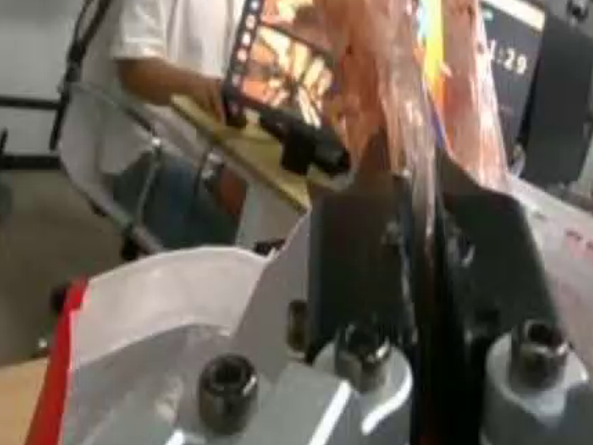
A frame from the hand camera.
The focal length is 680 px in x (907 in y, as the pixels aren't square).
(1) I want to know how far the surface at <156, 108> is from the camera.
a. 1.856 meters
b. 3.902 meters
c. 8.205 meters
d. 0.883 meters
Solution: a.
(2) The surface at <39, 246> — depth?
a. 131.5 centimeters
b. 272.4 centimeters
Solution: b.
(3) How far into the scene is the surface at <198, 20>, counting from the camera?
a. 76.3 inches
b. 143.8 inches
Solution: a.
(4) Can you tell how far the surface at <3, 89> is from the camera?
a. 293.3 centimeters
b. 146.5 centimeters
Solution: a.
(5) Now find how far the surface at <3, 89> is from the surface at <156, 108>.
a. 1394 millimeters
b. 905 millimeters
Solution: a.
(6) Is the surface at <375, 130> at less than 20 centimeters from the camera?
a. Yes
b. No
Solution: a.
